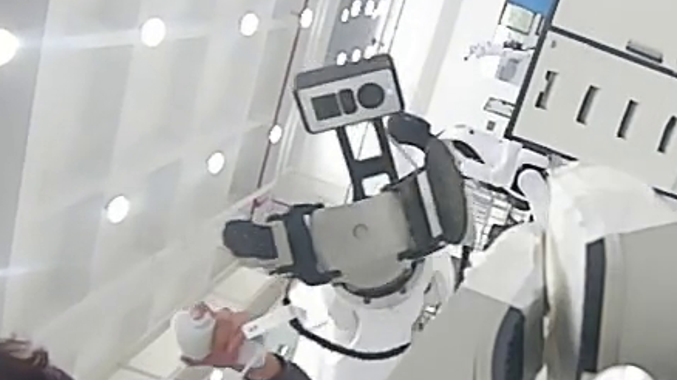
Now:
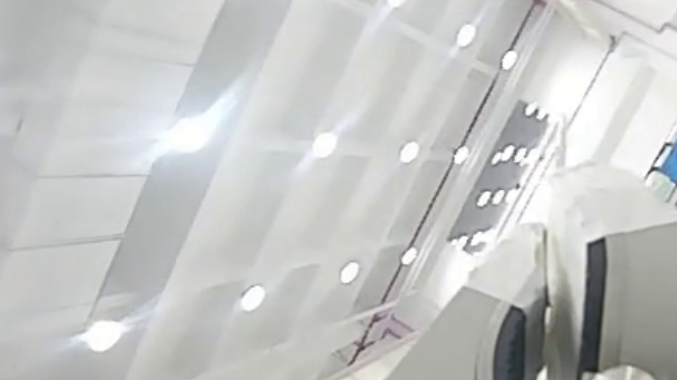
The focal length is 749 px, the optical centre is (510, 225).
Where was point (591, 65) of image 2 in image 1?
out of view
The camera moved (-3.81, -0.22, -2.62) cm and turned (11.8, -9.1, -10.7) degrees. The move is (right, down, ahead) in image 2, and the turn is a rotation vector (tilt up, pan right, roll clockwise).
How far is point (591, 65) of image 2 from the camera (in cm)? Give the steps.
In image 1: out of view, so can't triangulate
Estimated depth: about 724.6 cm
